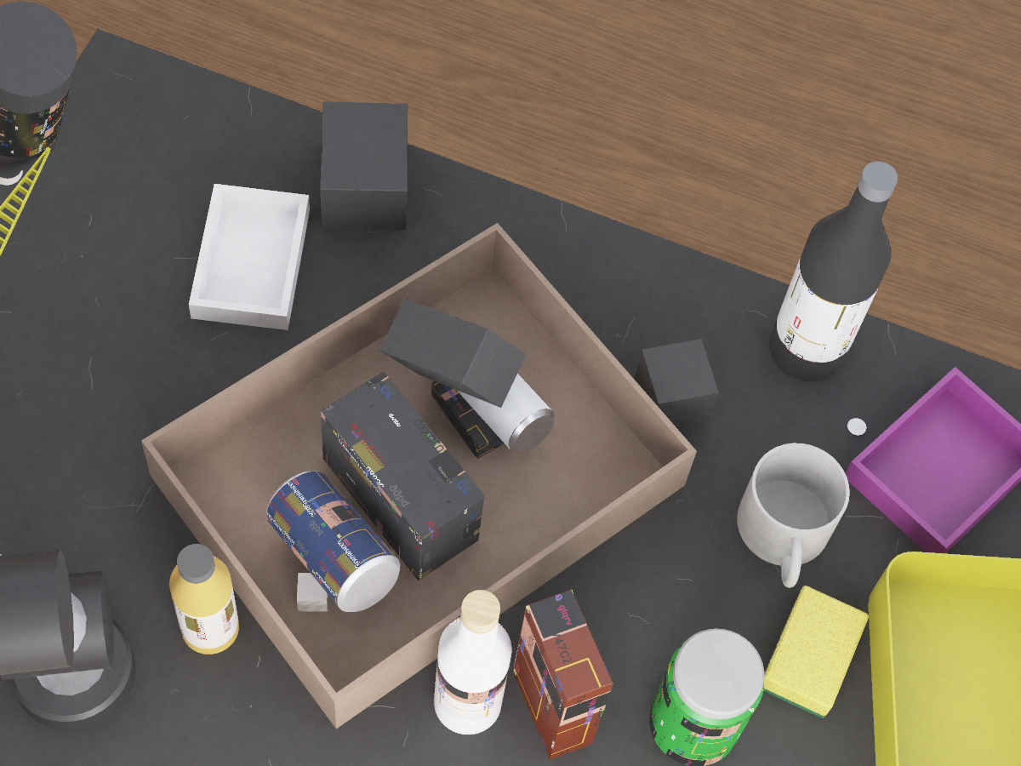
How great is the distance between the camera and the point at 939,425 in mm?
1804

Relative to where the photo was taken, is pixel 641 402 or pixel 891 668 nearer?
pixel 891 668

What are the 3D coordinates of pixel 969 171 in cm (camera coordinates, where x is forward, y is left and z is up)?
(302.2, -74.5, 34.3)

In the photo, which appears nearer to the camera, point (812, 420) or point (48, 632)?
point (48, 632)

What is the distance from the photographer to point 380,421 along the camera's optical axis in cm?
165.8

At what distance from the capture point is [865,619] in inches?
65.95

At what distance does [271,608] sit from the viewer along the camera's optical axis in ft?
5.24

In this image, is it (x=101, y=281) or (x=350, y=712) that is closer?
(x=350, y=712)

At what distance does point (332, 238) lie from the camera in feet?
6.11

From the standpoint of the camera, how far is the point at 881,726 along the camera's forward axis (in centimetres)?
163.3

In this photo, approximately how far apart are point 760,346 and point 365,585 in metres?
0.48

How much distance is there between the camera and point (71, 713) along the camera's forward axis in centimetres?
158.4

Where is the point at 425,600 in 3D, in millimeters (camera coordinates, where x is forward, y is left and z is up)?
(1686, 77, -197)

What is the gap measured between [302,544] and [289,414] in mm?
179

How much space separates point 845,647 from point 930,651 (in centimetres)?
9.0

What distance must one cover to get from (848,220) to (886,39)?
1.61 metres

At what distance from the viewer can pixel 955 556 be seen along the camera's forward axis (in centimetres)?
166.9
